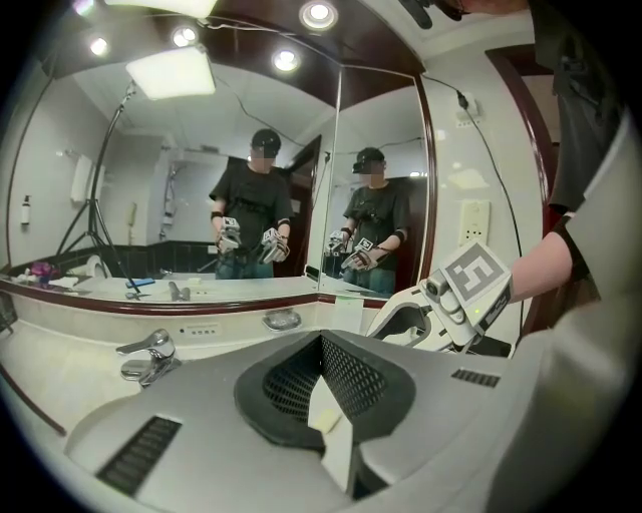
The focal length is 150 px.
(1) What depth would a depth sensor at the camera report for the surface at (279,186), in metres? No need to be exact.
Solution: 0.98
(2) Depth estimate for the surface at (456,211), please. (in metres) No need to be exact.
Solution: 0.38
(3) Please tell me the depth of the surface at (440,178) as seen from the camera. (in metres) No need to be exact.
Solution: 0.42
